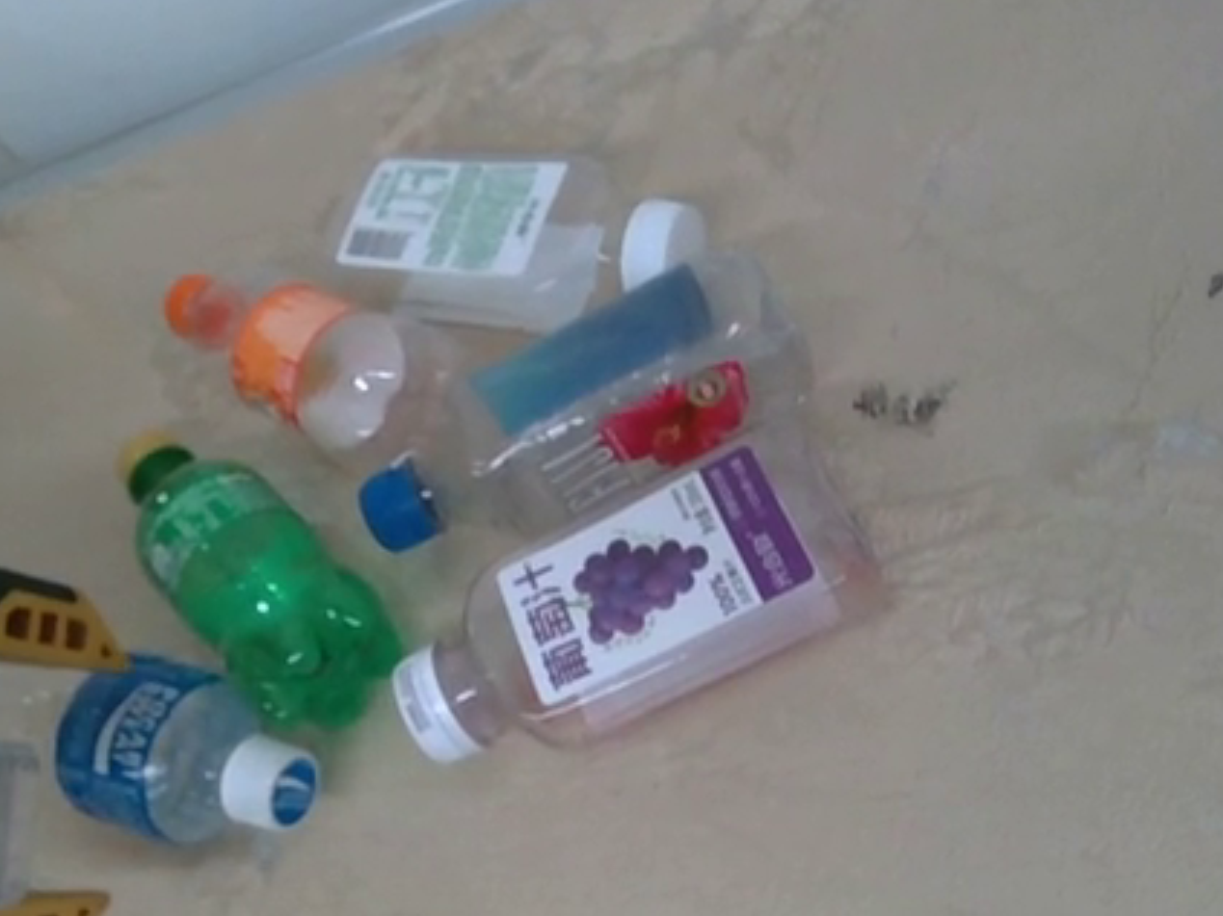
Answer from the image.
**Question:** Is the white cap seen at x=267, y=778's pixel x-coordinate greater than half the image width?
**Answer:** No

**Question:** If a slot were just wide enough for the white cap seen at x=267, y=778 to pass through, could the green bottle seen at x=305, y=640 pass through it too?
**Answer:** No

